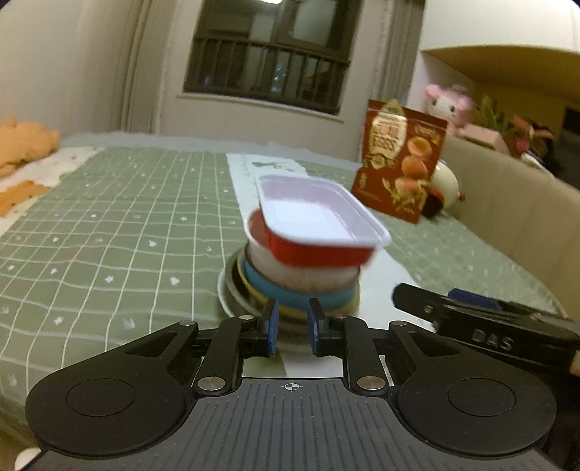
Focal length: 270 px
Operator: Where in the image can you see a white bowl?
Robot: (307, 274)
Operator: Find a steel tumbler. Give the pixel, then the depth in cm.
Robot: There isn't a steel tumbler in this view.
